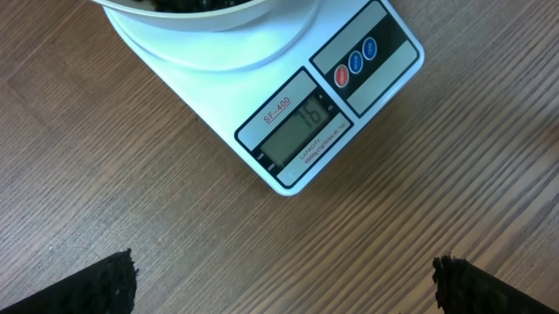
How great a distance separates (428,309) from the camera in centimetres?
26.1

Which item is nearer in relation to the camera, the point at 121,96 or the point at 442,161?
the point at 121,96

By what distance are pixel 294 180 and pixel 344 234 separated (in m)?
0.064

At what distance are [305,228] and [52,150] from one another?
188 mm

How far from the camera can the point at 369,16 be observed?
0.226 meters

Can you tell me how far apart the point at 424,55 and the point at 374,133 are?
7.5 centimetres

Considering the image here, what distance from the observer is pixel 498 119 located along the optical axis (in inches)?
10.30

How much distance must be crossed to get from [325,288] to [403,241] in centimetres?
7.3

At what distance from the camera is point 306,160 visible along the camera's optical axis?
0.230m

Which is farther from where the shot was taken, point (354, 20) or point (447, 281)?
point (354, 20)

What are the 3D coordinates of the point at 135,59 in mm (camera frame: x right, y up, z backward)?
(-101, 69, -234)

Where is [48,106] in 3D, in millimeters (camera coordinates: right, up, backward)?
(-159, 35, -230)

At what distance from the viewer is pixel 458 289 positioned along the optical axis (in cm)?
8.7

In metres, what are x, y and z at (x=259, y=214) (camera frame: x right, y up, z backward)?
(-0.015, -0.043, -0.246)

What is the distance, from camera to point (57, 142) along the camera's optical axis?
23.1 centimetres

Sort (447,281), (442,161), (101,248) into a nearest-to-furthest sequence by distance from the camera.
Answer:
(447,281), (101,248), (442,161)

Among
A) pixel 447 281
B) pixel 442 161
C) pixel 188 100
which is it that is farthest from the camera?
pixel 442 161

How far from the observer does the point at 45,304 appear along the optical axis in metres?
0.064

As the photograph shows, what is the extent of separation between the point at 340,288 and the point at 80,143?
219 millimetres

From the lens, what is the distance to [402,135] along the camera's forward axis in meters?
0.254

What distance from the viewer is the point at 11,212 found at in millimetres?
230

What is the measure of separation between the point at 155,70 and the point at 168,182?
7.8 centimetres

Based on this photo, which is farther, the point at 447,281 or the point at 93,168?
the point at 93,168
